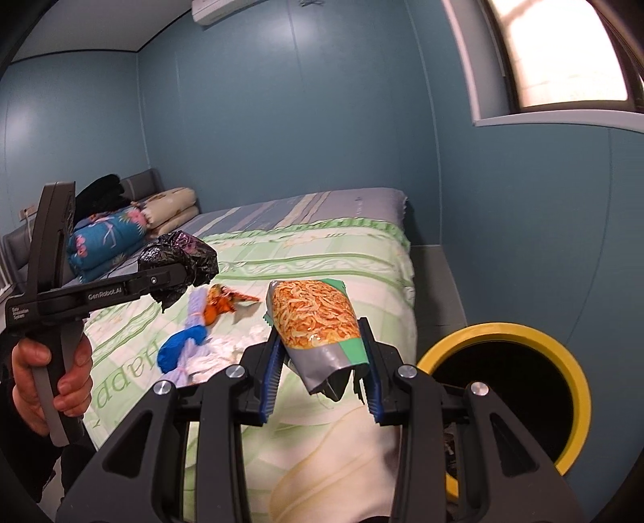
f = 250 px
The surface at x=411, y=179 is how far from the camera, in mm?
1579 millimetres
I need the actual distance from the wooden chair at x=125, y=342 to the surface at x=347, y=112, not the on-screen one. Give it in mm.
Not found
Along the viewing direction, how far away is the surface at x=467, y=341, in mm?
301 millimetres
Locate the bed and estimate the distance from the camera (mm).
x=322, y=258, 658 millimetres
